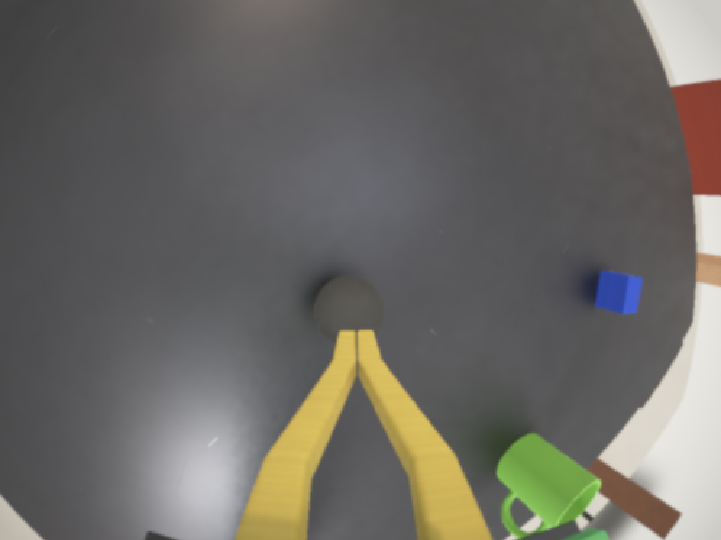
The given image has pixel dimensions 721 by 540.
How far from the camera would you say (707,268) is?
752 mm

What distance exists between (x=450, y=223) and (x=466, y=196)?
0.02 m

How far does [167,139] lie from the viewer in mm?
152

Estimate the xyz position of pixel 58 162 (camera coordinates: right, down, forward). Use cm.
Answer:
(-19.3, -7.2, 12.9)

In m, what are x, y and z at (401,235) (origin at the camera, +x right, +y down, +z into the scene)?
(0.027, -0.022, 0.202)

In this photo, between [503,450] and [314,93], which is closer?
[314,93]

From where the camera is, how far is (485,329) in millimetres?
233

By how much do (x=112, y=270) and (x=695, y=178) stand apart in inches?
70.19

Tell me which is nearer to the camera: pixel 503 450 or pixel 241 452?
pixel 241 452

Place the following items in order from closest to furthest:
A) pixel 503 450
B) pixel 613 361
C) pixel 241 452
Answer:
pixel 241 452 → pixel 503 450 → pixel 613 361

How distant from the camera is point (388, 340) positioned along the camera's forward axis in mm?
209

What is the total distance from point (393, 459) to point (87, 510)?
29.4 cm

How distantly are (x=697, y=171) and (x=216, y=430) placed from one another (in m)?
1.75

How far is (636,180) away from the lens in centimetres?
28.9

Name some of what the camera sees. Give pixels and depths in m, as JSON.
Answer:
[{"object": "mug", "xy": [545, 484], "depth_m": 0.209}, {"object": "block", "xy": [618, 291], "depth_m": 0.250}, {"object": "ball", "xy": [348, 307], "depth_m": 0.158}]

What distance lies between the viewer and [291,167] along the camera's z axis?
17.7 cm

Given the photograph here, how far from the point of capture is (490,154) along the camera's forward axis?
215 millimetres

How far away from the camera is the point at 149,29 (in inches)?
5.28
